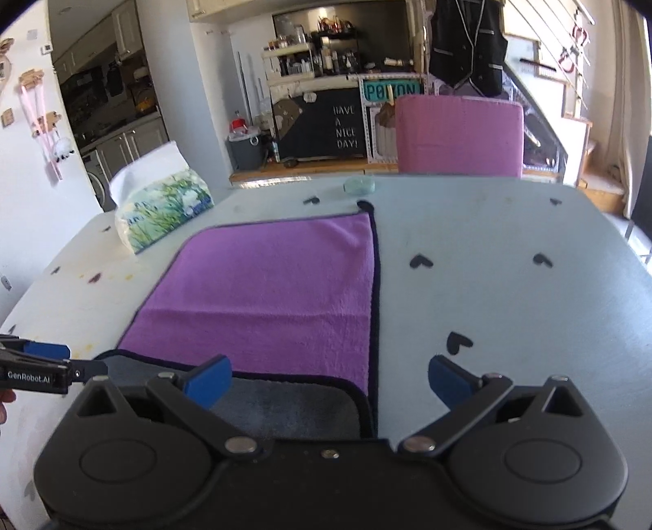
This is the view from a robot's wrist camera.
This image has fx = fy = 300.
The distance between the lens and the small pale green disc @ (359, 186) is 0.466 metres.
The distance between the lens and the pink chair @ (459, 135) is 1.382 metres.
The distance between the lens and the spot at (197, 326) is 0.291 metres.
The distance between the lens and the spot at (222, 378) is 0.116 metres.
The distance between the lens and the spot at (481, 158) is 1.434 metres.
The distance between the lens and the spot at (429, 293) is 0.292 metres.
